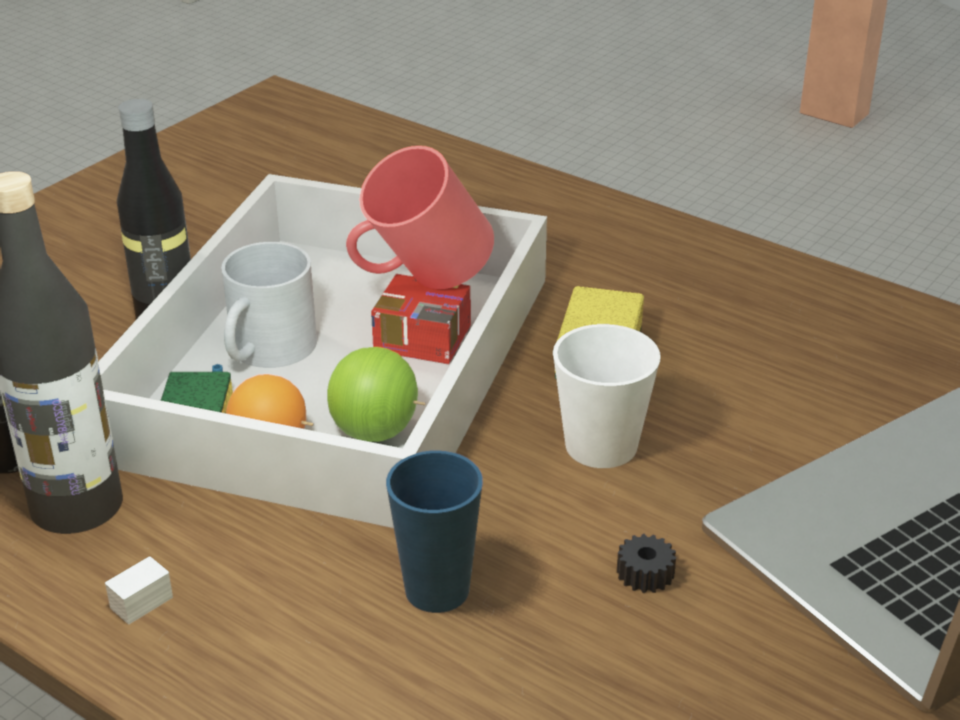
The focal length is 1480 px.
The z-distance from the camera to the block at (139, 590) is 3.6 ft.
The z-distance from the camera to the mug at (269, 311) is 4.4 ft.
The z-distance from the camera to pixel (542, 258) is 4.8 ft.
